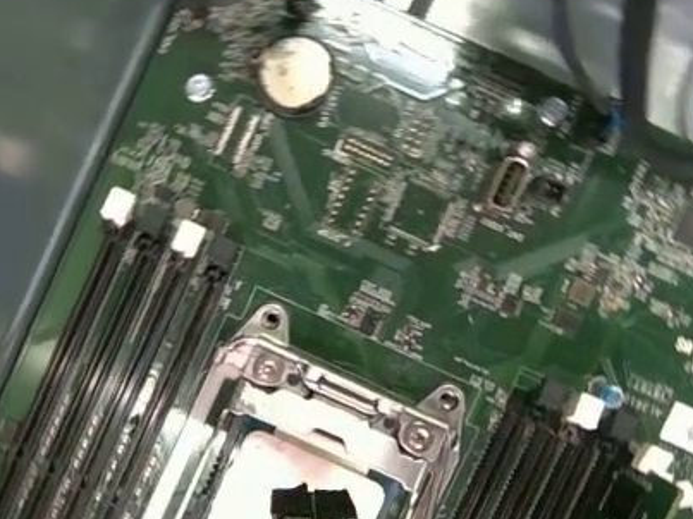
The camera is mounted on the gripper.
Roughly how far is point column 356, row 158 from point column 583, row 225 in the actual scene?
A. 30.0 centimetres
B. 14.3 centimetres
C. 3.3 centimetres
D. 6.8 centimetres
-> D. 6.8 centimetres
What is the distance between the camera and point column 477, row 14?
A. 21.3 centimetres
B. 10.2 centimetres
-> A. 21.3 centimetres
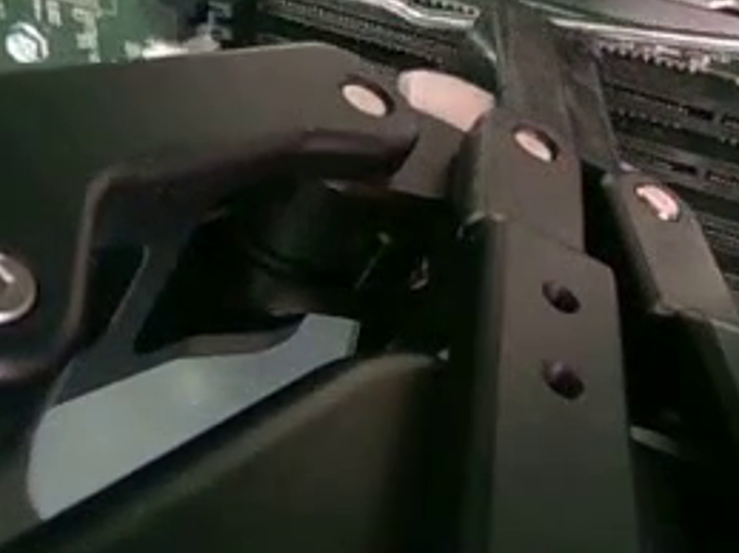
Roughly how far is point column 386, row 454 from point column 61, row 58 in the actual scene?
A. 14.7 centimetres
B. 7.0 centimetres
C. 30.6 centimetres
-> A. 14.7 centimetres
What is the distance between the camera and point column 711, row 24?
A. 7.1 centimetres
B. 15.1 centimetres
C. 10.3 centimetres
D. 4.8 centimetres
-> B. 15.1 centimetres
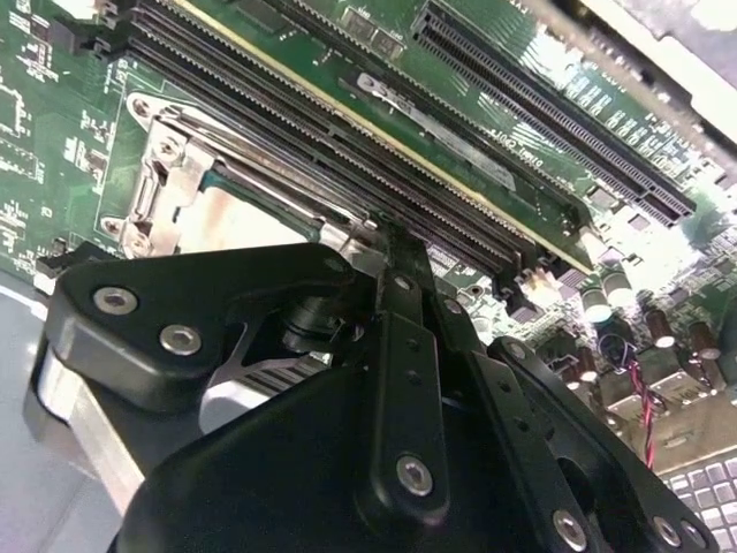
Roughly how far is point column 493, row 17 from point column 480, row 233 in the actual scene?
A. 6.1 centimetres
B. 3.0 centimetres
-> A. 6.1 centimetres
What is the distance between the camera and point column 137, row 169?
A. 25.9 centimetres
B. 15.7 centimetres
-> B. 15.7 centimetres
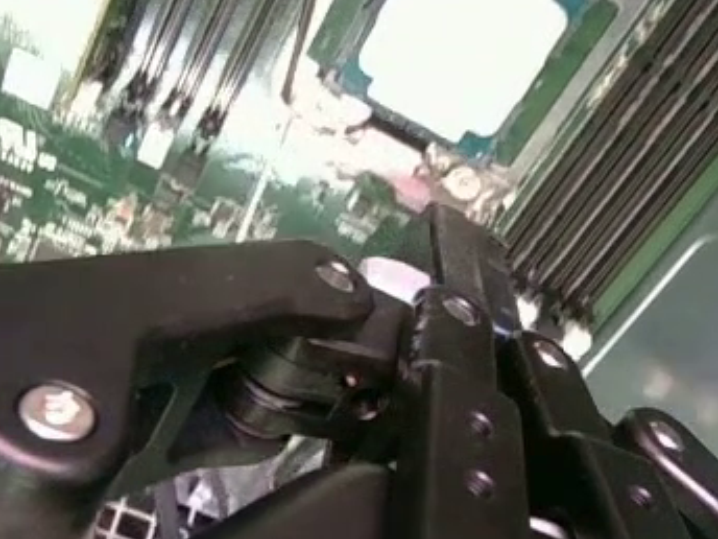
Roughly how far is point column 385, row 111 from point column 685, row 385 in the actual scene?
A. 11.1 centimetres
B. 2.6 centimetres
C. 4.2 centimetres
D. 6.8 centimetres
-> A. 11.1 centimetres
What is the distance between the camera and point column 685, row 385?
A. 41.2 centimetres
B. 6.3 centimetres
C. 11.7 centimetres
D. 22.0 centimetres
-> D. 22.0 centimetres
